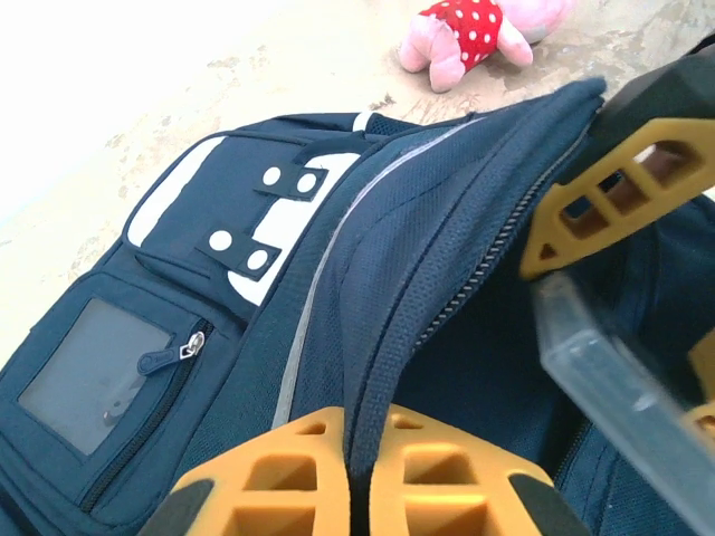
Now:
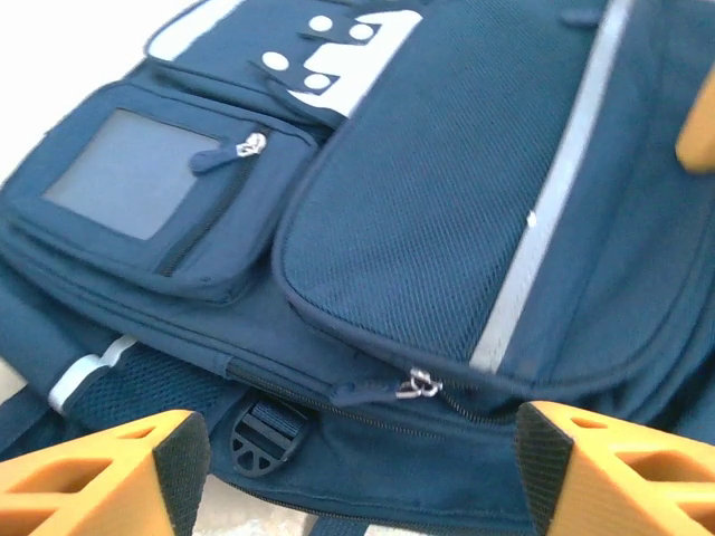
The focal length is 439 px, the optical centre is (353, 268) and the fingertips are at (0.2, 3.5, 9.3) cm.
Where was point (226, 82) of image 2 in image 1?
[181, 267]
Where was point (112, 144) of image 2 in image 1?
[83, 338]
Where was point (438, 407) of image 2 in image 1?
out of view
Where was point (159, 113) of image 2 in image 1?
[124, 303]
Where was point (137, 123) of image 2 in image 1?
[107, 313]
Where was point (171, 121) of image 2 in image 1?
[133, 311]
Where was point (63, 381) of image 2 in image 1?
out of view
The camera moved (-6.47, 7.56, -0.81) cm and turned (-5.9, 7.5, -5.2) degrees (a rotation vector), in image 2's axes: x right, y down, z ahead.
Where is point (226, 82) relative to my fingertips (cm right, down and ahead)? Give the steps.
Match in image 1: (181, 267)
Lens distortion: small
Corrected for the turn = (181, 267) rotated by (5.9, -7.5, 5.2) degrees = (112, 201)
Parallax in y = 201 - 82 = 119 px
Pixels from centre = 201 - 268 = -67 px
Depth = (focal length * move down - pixels from centre * move ahead) / parallax = (439 * 7.56 - (-67) * (-0.81)) / 119 = (3318.84 - 54.27) / 119 = 3264.57 / 119 = 27.4 cm
Right of the camera = (x - centre x) * depth / focal length = (226 - 353) * 27.4 / 439 = -7.9 cm
Down from the camera = (y - centre y) * depth / focal length = (82 - 268) * 27.4 / 439 = -11.6 cm
Offset = (right, down, depth) - fingertips = (-7.9, -11.6, 27.4) - (0.2, 3.5, 9.3) = (-8.1, -15.1, 18.1) cm
Between the fingers? no
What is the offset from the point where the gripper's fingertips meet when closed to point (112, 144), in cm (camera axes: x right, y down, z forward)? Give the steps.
Match in image 1: (83, 338)
Lens distortion: small
Corrected for the turn = (83, 338) rotated by (5.9, -7.5, 5.2) degrees = (-5, 267)
Parallax in y = 267 - 144 = 123 px
Pixels from centre = 267 - 268 = -1 px
Depth = (focal length * move down - pixels from centre * move ahead) / parallax = (439 * 7.56 - (-1) * (-0.81)) / 123 = (3318.84 - 0.81) / 123 = 3318.03 / 123 = 27.0 cm
Right of the camera ~ -15.0 cm
Down from the camera ~ -7.7 cm
Offset = (right, down, depth) - fingertips = (-15.0, -7.7, 27.0) - (0.2, 3.5, 9.3) = (-15.2, -11.2, 17.7) cm
Between the fingers? no
